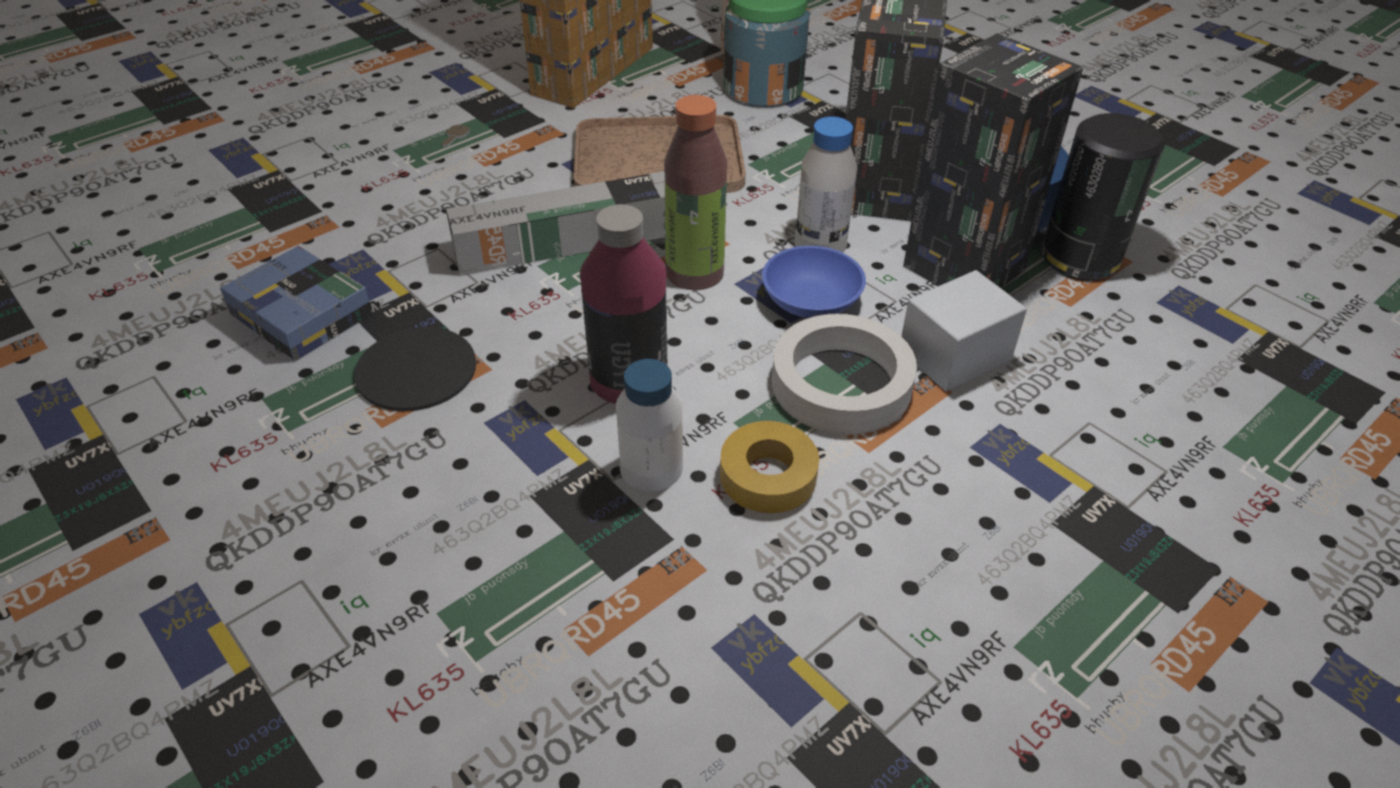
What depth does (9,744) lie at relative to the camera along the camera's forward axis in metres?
0.554

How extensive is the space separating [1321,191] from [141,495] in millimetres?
1021

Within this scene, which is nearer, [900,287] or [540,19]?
[900,287]

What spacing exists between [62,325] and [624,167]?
487mm

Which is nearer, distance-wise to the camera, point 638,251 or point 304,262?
point 638,251

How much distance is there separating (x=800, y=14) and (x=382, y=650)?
71.7cm

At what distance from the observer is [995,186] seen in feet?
2.467

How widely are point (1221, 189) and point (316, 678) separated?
87.1 centimetres

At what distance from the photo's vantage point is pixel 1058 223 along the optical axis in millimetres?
835

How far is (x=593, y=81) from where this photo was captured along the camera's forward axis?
106.4cm

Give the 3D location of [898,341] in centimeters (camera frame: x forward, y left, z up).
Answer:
(75.9, -14.8, 3.9)

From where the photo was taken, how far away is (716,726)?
0.564m

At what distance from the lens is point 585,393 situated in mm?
751

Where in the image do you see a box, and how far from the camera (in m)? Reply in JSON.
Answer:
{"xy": [548, 222], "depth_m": 0.842}

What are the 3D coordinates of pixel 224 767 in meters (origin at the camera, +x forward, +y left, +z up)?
(0.545, 0.254, -0.200)

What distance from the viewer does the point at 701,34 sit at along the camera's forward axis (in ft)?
3.853

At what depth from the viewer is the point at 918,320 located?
75.1 cm

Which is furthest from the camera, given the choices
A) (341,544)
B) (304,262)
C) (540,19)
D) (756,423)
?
(540,19)
